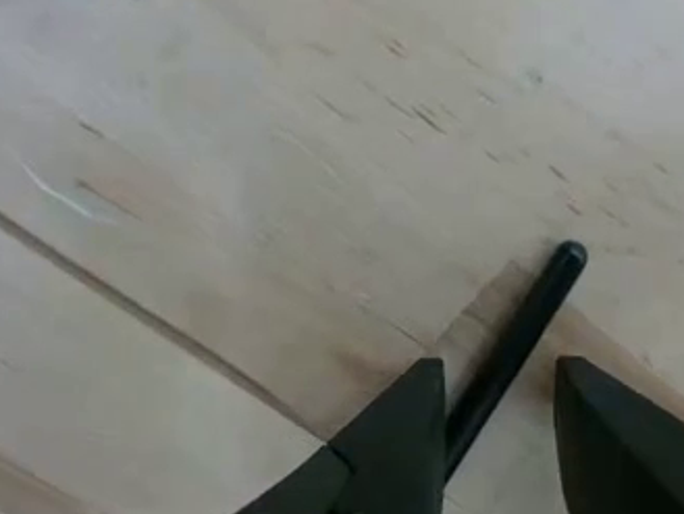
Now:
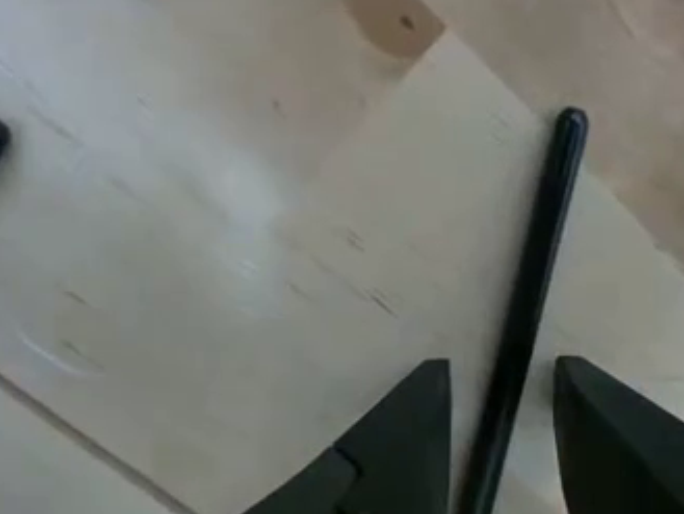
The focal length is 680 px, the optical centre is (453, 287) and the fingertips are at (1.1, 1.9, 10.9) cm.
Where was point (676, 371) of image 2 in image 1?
out of view
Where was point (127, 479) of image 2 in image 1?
[159, 333]
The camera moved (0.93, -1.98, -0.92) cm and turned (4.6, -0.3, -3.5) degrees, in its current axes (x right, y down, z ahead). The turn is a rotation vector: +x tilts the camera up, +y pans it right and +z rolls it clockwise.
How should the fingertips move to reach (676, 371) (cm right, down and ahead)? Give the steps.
Match in image 1: out of view, so can't triangulate
Estimated depth ≈ 11.7 cm
Right of the camera = (x − centre x) × depth / focal length = (676 − 453) × 11.7 / 680 = 3.8 cm
Down from the camera = (y − centre y) × depth / focal length = (371 − 287) × 11.7 / 680 = 1.4 cm
Offset = (right, down, depth) − fingertips = (3.8, 1.4, 11.7) − (1.1, 1.9, 10.9) = (2.7, -0.5, 0.8) cm
Between the fingers? maybe
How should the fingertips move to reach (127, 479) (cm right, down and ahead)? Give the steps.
Match in image 1: (159, 333)
Lens distortion: small
Without the rotation = (159, 333) rotated by (-4.6, 0.3, 3.5) degrees = (157, 370)
Parallax in y = 370 − 479 = -109 px
Pixels from centre = 370 − 287 = 83 px
Depth = (focal length × move down − pixels from centre × move ahead) / parallax = (680 × (-1.98) − 83 × (-0.92)) / (-109) = (-1346.4 − (-76.36)) / (-109) = -1270.04 / (-109) = 11.7 cm
Right of the camera = (x − centre x) × depth / focal length = (127 − 453) × 11.7 / 680 = -5.6 cm
Down from the camera = (y − centre y) × depth / focal length = (479 − 287) × 11.7 / 680 = 3.3 cm
Offset = (right, down, depth) − fingertips = (-5.6, 3.3, 11.7) − (1.1, 1.9, 10.9) = (-6.7, 1.4, 0.8) cm
Between the fingers? no
